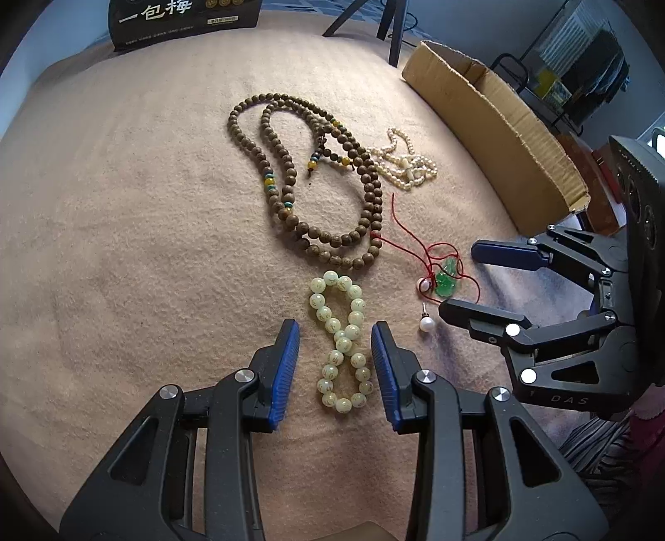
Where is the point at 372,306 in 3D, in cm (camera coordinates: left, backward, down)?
(-2.1, -13.9, 2.4)

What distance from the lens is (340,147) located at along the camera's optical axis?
0.176 meters

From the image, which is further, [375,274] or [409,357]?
[375,274]

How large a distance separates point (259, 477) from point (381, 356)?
0.091 meters

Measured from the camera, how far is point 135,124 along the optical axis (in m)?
0.140

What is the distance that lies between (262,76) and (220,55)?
0.083 metres

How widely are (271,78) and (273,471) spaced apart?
0.302 meters

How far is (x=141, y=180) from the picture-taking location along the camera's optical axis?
127 millimetres

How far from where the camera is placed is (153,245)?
0.117 metres

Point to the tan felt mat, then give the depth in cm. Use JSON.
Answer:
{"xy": [125, 250], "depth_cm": 11.1}

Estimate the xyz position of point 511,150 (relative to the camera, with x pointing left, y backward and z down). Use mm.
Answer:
(-161, -175, -102)

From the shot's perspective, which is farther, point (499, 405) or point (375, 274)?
point (375, 274)

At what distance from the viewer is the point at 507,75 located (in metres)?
1.325

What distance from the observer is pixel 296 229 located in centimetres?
13.6

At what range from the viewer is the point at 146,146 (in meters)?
0.137

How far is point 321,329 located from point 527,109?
0.410 metres

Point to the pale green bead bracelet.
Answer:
(342, 346)

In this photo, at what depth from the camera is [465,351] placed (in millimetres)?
144

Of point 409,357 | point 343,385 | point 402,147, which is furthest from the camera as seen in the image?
point 402,147
